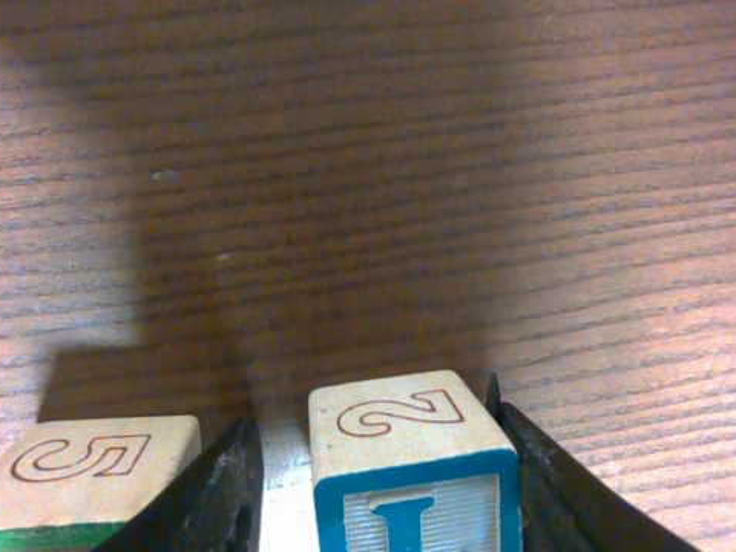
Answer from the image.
The green cube at 80,466 — depth? Answer in a sentence.
=> I'd estimate 0.077 m.
how far between the green cube at 80,466 and the spot at 603,128
Tell me briefly.
=> Around 0.108 m, point to point.
For this image, is the spot at 140,95 less than 0.18 m away from the camera? True or false?
=> True
please estimate depth for the spot at 261,51
Answer in a sentence.
=> The spot at 261,51 sits about 0.085 m away.
Say the depth of the spot at 584,433. Tell me briefly.
=> Somewhere near 0.107 m.
please estimate depth for the spot at 603,128
Tell me briefly.
=> Maybe 0.095 m.
